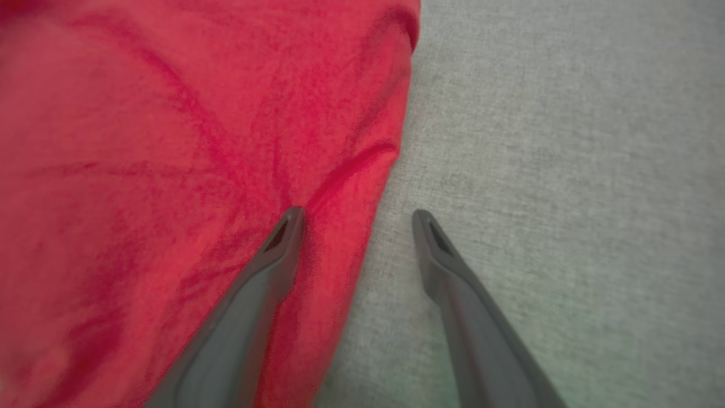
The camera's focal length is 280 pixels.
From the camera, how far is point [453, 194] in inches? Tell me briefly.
Roughly 3.9 inches from the viewpoint.
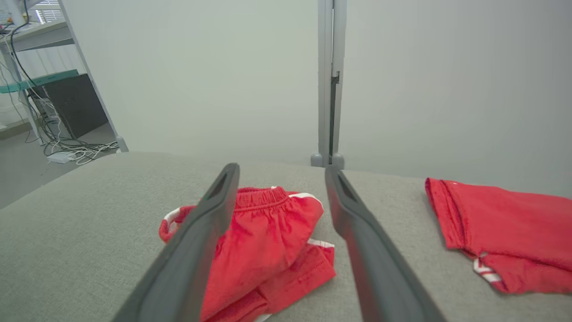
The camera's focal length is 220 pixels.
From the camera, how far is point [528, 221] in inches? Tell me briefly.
Roughly 10.1 inches from the viewpoint.
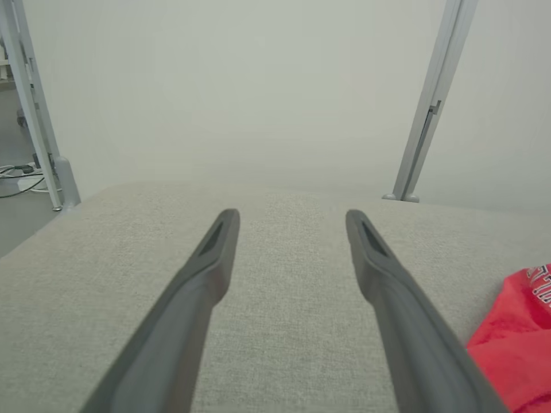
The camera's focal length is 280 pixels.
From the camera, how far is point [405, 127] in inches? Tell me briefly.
Roughly 27.0 inches from the viewpoint.
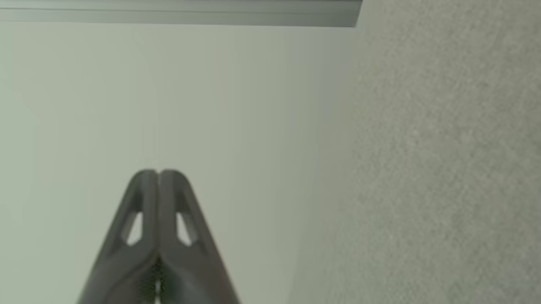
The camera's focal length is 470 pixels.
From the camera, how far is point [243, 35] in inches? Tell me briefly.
Roughly 27.3 inches from the viewpoint.
